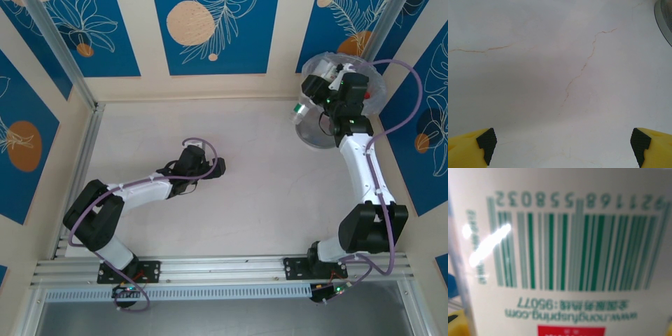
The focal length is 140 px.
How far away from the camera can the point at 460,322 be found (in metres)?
0.06

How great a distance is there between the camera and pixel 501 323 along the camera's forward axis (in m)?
0.05

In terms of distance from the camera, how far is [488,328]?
2.07 inches
